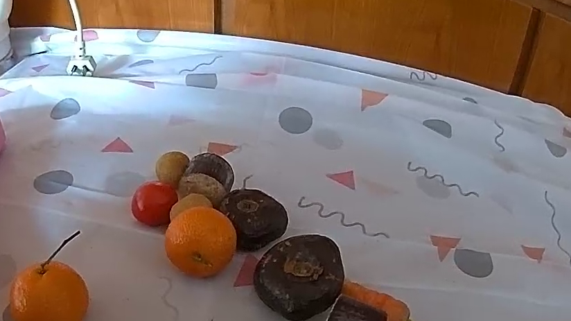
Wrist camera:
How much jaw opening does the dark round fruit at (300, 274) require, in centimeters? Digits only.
4.8
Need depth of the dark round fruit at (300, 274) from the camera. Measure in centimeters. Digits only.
21.6
